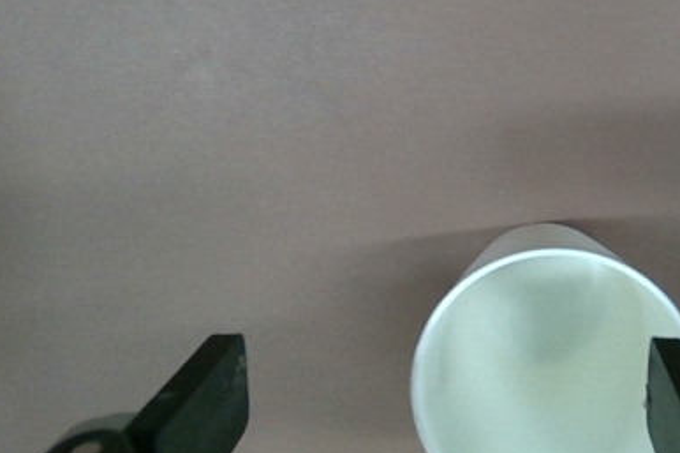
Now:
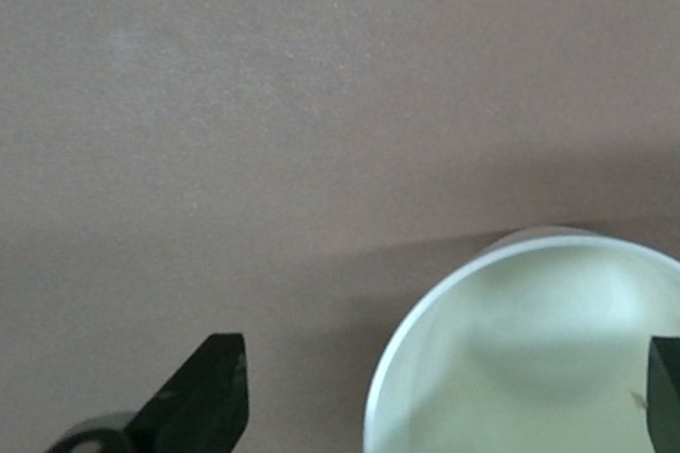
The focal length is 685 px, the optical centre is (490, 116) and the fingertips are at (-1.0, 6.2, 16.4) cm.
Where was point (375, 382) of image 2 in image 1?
[418, 351]
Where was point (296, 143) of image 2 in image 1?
[342, 154]
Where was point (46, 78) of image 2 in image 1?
[143, 105]
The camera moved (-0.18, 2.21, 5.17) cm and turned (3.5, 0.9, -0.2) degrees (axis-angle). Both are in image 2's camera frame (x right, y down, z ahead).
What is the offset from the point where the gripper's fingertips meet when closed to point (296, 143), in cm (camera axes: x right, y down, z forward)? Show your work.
Match in image 1: (342, 154)
Lens distortion: small
Corrected for the turn = (342, 154) rotated by (-3.5, -0.9, 0.2) degrees = (330, 196)
Disparity in y = 196 − 143 = 53 px
Pixels from centre = 196 − 116 = 80 px
Depth = (focal length × move down − pixels from centre × move ahead) / disparity = (685 × 2.21 − 80 × 5.17) / 53 = (1513.85 − 413.6) / 53 = 1100.25 / 53 = 20.8 cm
Right of the camera = (x − centre x) × depth / focal length = (296 − 490) × 20.8 / 685 = -5.9 cm
Down from the camera = (y − centre y) × depth / focal length = (143 − 116) × 20.8 / 685 = 0.8 cm
Offset = (right, down, depth) − fingertips = (-5.9, 0.8, 20.8) − (-1.0, 6.2, 16.4) = (-4.9, -5.4, 4.4) cm
Between the fingers? no
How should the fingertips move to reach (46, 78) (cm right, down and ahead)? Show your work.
Match in image 1: (143, 105)
Lens distortion: small
Corrected for the turn = (143, 105) rotated by (-3.5, -0.9, 0.2) degrees = (129, 146)
Disparity in x = 129 − 46 = 83 px
Pixels from centre = 129 − 490 = -361 px
Depth = (focal length × move right − pixels from centre × move ahead) / disparity = (685 × (-0.18) − (-361) × 5.17) / 83 = (-123.3 − (-1866.37)) / 83 = 1743.07 / 83 = 21.0 cm
Right of the camera = (x − centre x) × depth / focal length = (46 − 490) × 21.0 / 685 = -13.6 cm
Down from the camera = (y − centre y) × depth / focal length = (78 − 116) × 21.0 / 685 = -1.2 cm
Offset = (right, down, depth) − fingertips = (-13.6, -1.2, 21.0) − (-1.0, 6.2, 16.4) = (-12.6, -7.4, 4.6) cm
Between the fingers? no
